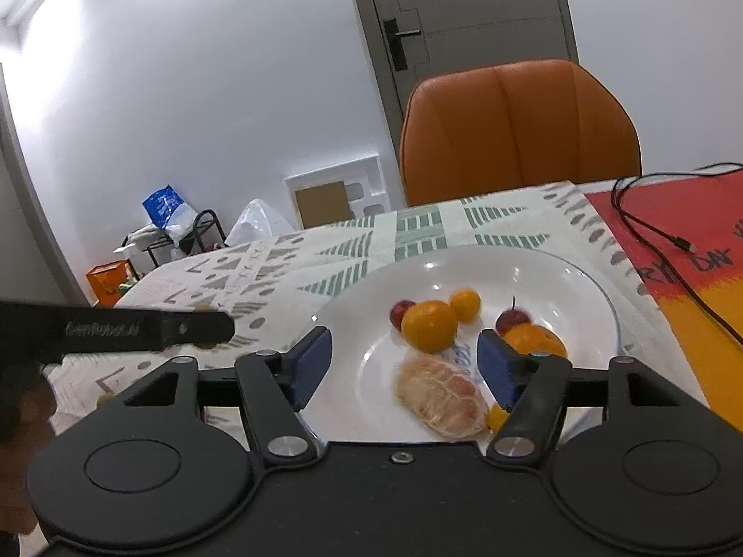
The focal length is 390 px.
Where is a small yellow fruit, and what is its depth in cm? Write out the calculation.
Pixel: (464, 302)
Edge pixels: (458, 290), (475, 318)
Size in pixels = √((475 - 458)² + (318 - 290)²) = 33 px
True size ≈ 2.3 cm
Depth = focal length · true size / size in pixels = 390 · 2.3 / 33 = 27.2 cm
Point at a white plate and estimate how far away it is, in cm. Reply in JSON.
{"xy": [355, 404], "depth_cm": 23.1}
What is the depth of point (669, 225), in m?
0.337
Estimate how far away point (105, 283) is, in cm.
200.1
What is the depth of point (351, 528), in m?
0.040
